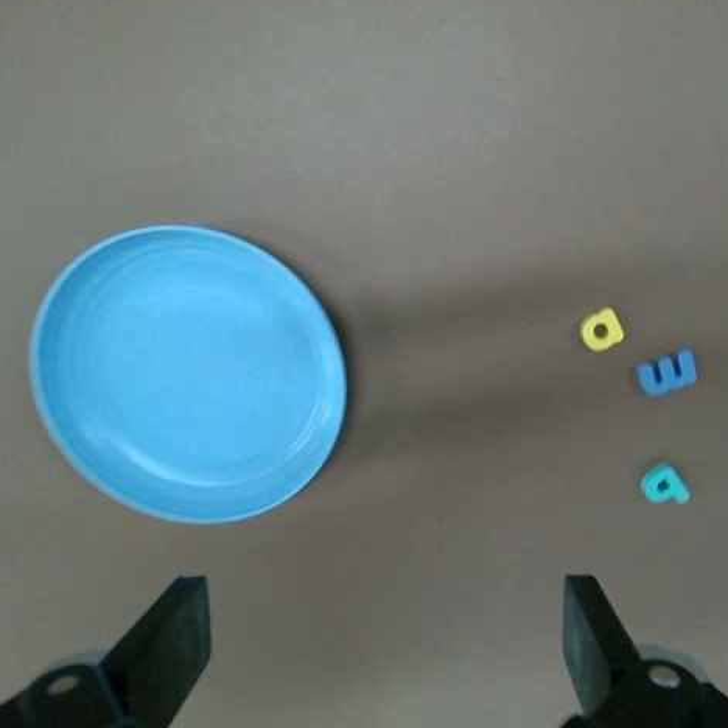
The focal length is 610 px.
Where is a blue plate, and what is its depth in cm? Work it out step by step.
Location: (189, 369)
Edges: (75, 260), (300, 486)
Span in pixels = √((300 − 75)² + (486 − 260)²) = 319 px
Physical span ≈ 19.6 cm
Distance from the camera = focal length × physical span ÷ span in pixels = 610 × 19.6 ÷ 319 = 37.5 cm
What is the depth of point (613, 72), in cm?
36.2
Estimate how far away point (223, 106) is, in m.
0.36
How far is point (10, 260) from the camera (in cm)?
38.4
